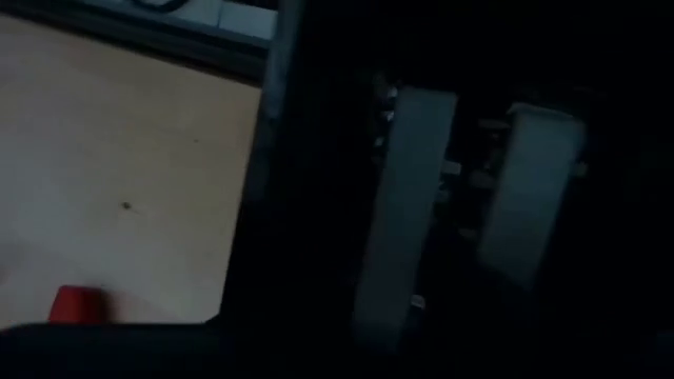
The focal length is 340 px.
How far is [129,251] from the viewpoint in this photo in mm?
175

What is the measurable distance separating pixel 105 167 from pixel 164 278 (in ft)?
0.26

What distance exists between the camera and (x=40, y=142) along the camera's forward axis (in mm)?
208

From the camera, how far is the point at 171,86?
0.685 ft

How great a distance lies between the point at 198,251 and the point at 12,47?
0.22 metres

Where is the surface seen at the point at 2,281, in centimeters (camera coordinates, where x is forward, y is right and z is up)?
(17.9, -17.8, -4.8)

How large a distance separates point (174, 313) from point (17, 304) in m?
0.09

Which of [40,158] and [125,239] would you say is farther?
[40,158]

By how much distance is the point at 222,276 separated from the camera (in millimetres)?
164

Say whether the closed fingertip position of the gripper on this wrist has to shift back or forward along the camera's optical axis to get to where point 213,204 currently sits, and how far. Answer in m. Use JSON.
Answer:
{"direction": "forward", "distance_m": 0.069}

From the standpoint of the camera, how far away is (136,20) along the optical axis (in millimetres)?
210

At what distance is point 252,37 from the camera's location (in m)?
0.19

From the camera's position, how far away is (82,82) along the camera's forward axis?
0.22 metres

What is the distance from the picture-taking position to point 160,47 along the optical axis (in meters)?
0.21

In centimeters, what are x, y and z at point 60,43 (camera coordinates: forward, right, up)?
(23.5, -19.4, 10.3)

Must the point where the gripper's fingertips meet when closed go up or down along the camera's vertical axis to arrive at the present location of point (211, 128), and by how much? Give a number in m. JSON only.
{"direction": "up", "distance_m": 0.054}

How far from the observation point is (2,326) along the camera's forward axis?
0.559ft

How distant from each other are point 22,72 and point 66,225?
0.13 metres

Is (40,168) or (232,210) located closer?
(232,210)

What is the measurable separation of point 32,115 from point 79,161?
0.06 meters

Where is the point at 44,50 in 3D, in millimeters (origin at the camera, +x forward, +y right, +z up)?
(235, -205, 98)

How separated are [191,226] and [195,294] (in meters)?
0.03

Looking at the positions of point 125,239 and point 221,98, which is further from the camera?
point 221,98

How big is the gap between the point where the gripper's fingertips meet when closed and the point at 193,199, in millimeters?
114

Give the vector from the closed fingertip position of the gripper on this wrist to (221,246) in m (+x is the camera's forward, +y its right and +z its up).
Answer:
(0.060, -0.069, -0.009)
